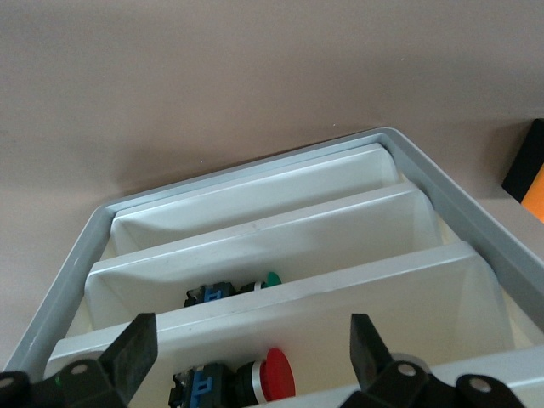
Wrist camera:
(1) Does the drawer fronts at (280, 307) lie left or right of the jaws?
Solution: Right
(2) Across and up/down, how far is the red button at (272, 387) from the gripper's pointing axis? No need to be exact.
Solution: Right by 1 centimeter and down by 5 centimeters
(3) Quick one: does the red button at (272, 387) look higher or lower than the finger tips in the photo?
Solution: Lower
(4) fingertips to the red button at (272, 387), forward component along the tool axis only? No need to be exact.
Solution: 3 centimeters
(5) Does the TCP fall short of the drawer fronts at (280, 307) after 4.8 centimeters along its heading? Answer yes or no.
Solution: No
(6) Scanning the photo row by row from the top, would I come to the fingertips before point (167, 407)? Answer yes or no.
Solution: Yes
